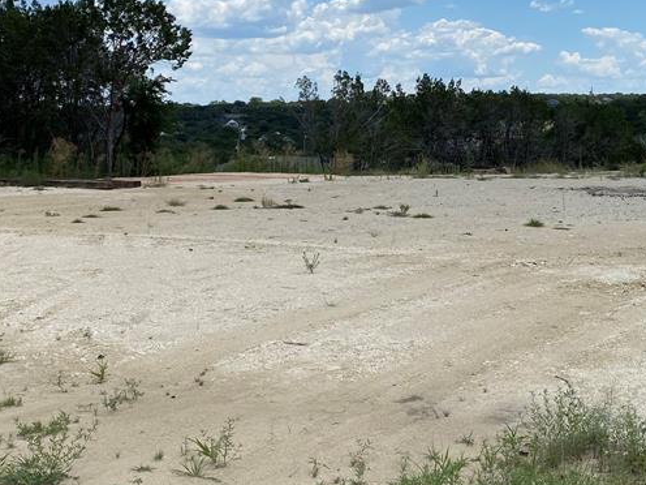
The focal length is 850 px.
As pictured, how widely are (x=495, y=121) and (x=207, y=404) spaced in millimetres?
36310

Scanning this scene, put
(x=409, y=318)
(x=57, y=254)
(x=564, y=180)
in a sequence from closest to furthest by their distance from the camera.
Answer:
(x=409, y=318) → (x=57, y=254) → (x=564, y=180)

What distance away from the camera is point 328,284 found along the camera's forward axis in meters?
8.45

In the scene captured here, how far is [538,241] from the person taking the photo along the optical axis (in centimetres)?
1110

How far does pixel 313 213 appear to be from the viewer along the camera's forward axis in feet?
48.1

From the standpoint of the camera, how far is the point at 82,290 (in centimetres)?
824

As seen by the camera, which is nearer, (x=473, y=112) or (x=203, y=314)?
(x=203, y=314)

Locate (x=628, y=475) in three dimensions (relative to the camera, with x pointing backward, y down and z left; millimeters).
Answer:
(-3837, 1049, -1382)

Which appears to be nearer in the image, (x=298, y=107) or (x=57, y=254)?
(x=57, y=254)

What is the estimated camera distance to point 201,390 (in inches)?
219

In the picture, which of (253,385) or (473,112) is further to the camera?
(473,112)

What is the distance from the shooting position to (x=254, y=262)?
375 inches

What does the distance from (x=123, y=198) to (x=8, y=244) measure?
7326 mm

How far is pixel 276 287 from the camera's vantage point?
27.4 ft

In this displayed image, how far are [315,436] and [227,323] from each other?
2.59 m

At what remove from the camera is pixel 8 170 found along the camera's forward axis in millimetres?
24795

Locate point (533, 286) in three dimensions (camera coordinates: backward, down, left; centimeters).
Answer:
(-828, 43, -207)

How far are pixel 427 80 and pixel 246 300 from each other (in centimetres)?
3313

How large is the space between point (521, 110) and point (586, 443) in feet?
123

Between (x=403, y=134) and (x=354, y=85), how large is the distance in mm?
3245

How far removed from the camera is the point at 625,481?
376cm

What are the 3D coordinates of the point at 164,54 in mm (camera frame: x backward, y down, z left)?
(-28064, -6181, 5153)

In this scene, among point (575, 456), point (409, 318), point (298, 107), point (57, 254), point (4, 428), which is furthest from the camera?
point (298, 107)
